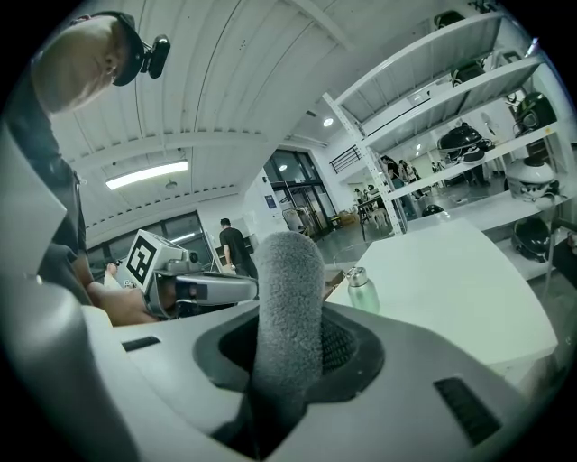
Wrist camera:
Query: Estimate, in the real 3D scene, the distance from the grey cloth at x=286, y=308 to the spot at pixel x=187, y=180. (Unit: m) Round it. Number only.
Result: 3.3
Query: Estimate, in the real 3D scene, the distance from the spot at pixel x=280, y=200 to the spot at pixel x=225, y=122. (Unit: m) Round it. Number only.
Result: 3.3
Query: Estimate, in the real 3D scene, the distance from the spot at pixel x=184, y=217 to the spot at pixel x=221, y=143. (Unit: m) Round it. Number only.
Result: 2.4
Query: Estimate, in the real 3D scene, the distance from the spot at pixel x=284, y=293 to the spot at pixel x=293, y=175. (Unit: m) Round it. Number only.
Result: 5.8
